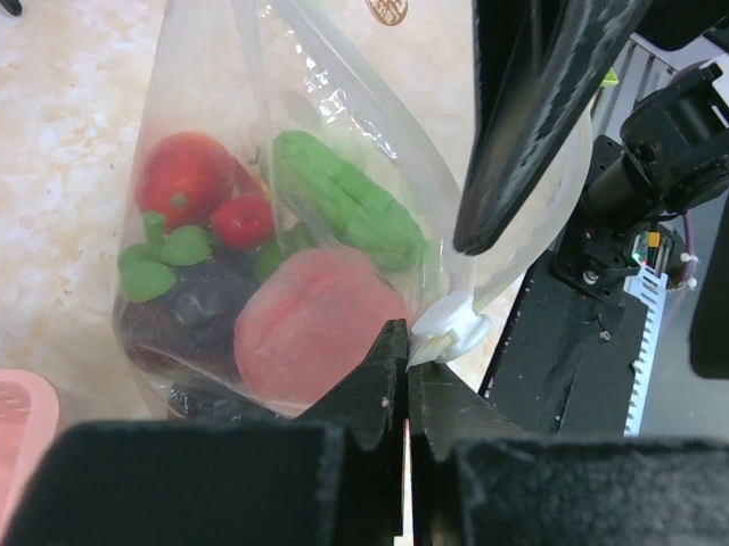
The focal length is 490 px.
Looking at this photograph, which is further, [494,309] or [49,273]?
[494,309]

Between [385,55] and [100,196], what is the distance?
29.0 cm

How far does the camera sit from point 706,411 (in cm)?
39.6

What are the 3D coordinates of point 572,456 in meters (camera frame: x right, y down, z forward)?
(0.014, 0.012, 0.031)

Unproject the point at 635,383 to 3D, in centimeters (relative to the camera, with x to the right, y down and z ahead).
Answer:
(22.4, 9.2, 38.8)

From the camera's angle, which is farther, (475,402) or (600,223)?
(600,223)

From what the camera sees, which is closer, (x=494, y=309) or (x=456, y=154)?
(x=494, y=309)

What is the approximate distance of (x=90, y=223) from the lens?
0.338m

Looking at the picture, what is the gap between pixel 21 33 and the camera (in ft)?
1.268

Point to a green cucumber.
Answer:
[353,206]

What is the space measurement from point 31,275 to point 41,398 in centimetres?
13.2

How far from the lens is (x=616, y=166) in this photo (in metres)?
0.411

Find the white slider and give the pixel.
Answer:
(450,329)

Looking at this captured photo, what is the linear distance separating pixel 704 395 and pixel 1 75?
1.987 feet

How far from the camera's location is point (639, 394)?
1.262 ft

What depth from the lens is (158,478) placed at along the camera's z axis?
32 millimetres

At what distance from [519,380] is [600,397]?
0.070 meters

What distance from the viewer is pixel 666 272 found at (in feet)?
1.495

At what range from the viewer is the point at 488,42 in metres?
0.109
